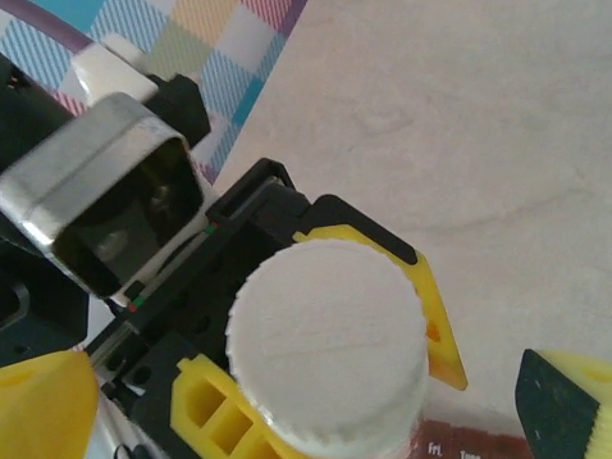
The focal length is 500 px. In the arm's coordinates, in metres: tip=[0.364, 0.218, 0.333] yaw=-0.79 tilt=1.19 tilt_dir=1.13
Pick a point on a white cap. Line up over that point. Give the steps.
White cap: pixel (325, 326)
Where the gripper would land: (311, 377)
Error right in the image ≈ 0.001 m
Error up in the image ≈ 0.010 m
Image right, in the arm's axes = (cos(yaw), sin(yaw)) = (cos(-0.79), sin(-0.79)) = (0.704, -0.710)
Image up, in the arm's axes = (-sin(yaw), cos(yaw)) = (0.710, 0.704)
Move = error right × image right + error up × image up = 0.001 × (0.704, -0.710) + 0.010 × (0.710, 0.704) = (0.008, 0.006) m
Goal = tip + move = (0.364, 0.218) + (0.008, 0.006) = (0.372, 0.224) m
Length of the move = √(0.008² + 0.006²) = 0.010 m
Lined up to begin with (within 0.02 m)? 0.010 < 0.02, so yes
